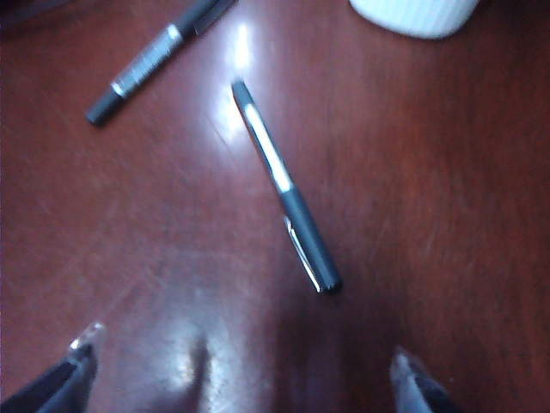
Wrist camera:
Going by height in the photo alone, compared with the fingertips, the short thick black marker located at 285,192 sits higher.
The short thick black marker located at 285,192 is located 12 centimeters from the end effector's fingertips.
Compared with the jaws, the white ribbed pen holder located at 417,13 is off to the right.
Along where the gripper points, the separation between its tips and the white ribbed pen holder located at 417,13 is 20 centimeters.
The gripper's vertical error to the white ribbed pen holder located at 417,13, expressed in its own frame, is 7 centimeters up.
